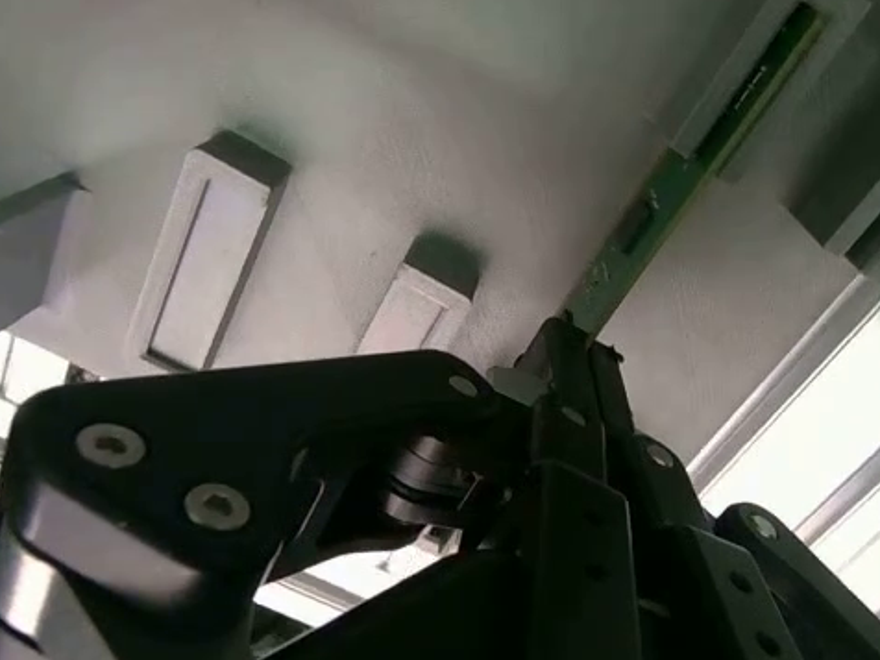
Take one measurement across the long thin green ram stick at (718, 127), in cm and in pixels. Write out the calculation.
True size ~ 7.3 cm
Edge pixels: (573, 317), (810, 7)
Apparent size = sqrt((810 - 573)**2 + (317 - 7)**2) = 390 px
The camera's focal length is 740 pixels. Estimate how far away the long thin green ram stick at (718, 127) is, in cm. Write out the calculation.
Distance = focal length * true size / apparent size = 740 * 7.3 / 390 = 13.9 cm
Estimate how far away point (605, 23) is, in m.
0.14
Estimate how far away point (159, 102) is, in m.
0.15
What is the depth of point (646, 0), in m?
0.14
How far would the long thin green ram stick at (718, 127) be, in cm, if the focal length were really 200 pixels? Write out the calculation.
Distance = focal length * true size / apparent size = 200 * 7.3 / 390 = 3.7 cm
